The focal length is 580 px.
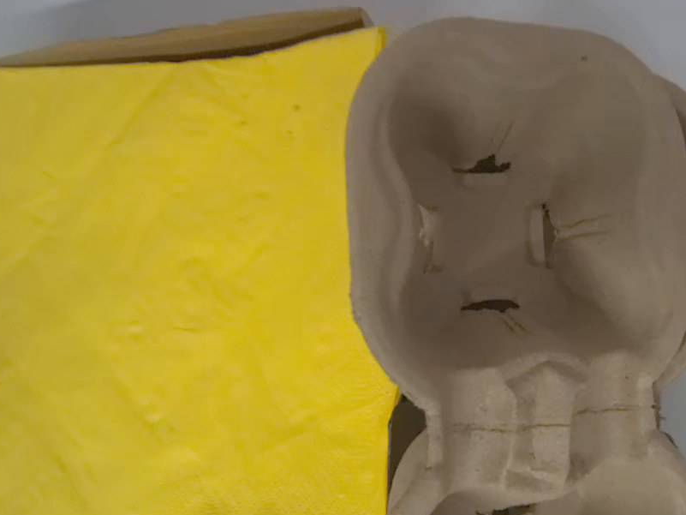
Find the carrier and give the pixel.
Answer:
(525, 244)

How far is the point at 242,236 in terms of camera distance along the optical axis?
0.803ft

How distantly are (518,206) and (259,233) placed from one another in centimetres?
10.7

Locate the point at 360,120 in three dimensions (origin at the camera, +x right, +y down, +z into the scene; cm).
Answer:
(0.6, -3.2, 14.9)

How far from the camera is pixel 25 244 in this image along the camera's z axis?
28.6 centimetres

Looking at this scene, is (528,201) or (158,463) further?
(158,463)

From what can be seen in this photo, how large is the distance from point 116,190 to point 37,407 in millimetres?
93

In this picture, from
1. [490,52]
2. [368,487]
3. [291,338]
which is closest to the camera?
[490,52]

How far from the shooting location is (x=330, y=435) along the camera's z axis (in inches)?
8.65

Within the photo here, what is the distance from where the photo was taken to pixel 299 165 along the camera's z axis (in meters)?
0.237

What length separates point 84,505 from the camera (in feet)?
0.830

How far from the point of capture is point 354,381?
0.219 meters

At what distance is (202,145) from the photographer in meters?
0.256

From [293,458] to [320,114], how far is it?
126 mm

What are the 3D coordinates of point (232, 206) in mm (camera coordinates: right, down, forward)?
(-43, -19, 248)

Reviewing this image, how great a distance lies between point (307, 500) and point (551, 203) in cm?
13.6

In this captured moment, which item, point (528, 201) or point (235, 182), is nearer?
point (528, 201)

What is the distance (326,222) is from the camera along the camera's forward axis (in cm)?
23.1
